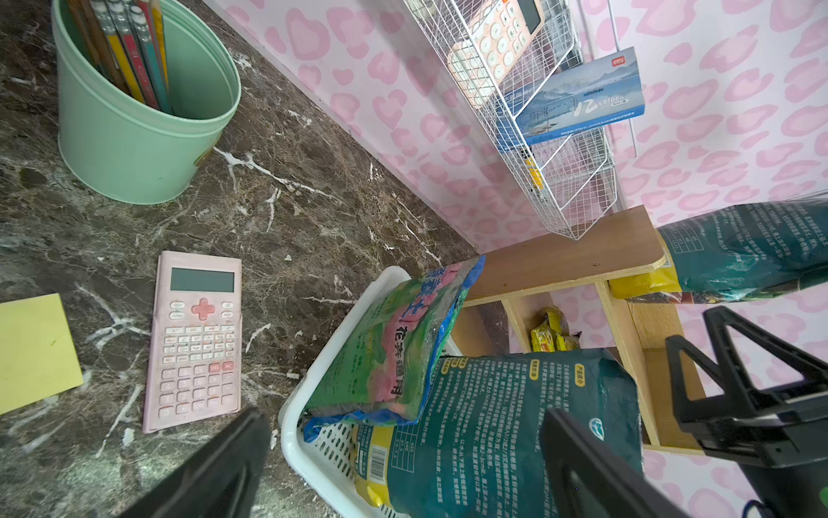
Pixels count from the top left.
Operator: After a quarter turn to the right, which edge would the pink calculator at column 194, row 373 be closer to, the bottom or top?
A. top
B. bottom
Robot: A. top
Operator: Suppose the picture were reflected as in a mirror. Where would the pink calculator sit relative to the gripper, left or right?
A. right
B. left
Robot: A. right
